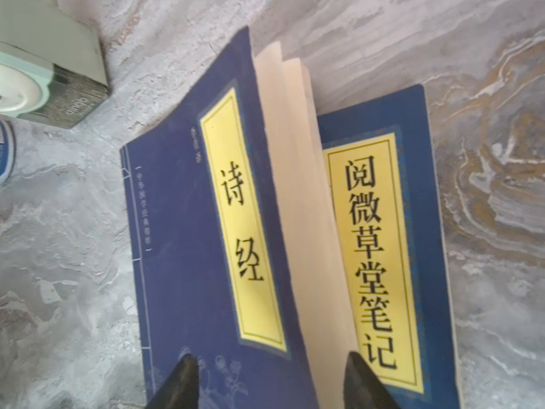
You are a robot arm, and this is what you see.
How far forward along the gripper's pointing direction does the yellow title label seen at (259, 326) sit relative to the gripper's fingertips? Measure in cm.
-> 2.1 centimeters
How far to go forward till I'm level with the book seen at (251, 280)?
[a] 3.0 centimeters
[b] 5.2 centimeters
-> [a]
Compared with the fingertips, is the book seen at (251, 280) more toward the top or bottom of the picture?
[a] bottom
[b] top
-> [b]
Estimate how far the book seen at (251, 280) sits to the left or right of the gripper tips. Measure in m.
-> left: 0.010 meters
